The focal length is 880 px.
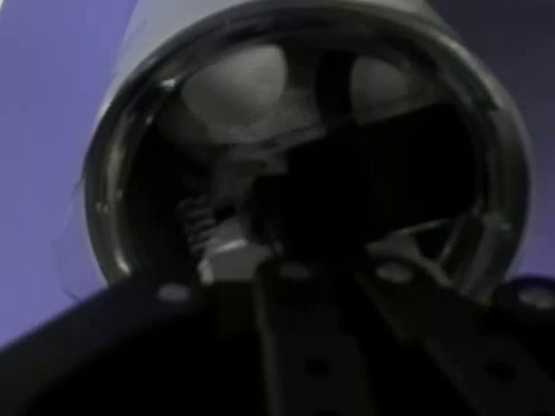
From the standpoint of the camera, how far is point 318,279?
130 millimetres

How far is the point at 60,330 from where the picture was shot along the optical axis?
0.110 meters

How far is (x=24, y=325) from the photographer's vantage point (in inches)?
11.78

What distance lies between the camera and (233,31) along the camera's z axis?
0.506 ft

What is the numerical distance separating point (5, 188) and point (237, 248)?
0.428 feet

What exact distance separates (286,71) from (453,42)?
0.030m

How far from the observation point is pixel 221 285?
0.137 m

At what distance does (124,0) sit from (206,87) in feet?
0.313

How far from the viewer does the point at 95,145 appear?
0.162 m

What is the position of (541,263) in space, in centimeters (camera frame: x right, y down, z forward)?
(8.1, 1.7, 29.5)

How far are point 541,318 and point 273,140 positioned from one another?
67 mm

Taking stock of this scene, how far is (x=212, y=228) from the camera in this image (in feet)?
0.580

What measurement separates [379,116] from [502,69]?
0.106 meters

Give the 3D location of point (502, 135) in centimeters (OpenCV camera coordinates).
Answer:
(3.9, -1.3, 16.4)

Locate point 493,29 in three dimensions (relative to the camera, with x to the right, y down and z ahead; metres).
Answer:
(0.060, -0.051, 0.259)

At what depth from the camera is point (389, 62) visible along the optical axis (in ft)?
0.535

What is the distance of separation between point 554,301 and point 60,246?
0.627ft

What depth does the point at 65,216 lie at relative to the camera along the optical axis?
0.280 metres
